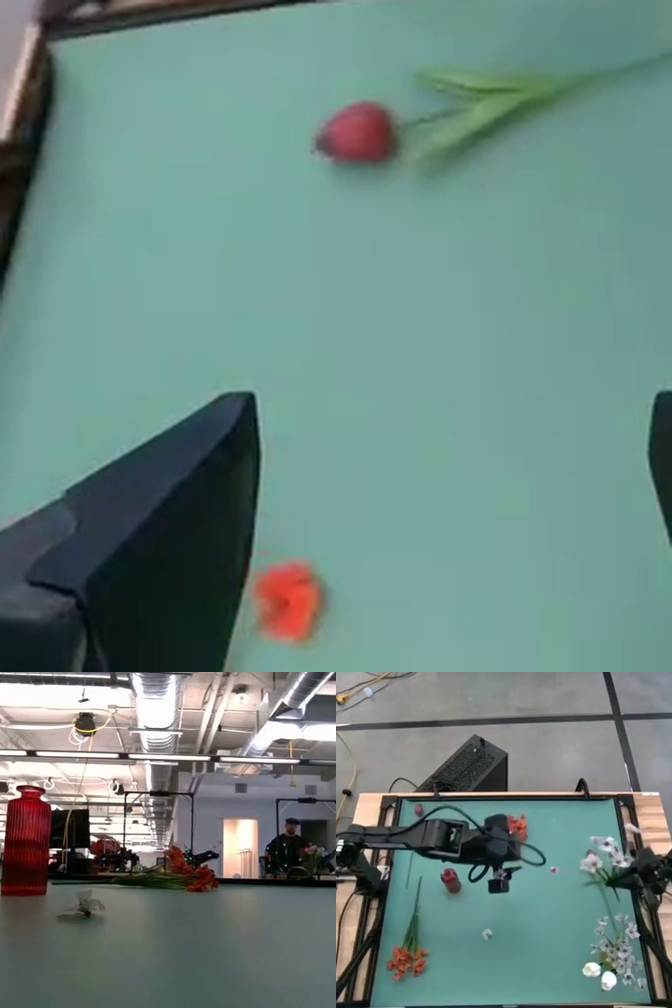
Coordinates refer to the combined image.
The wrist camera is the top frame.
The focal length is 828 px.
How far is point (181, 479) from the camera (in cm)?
7.8
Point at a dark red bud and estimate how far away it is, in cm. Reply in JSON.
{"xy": [357, 136], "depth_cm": 49.6}
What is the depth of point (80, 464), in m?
0.481
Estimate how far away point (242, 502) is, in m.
0.096
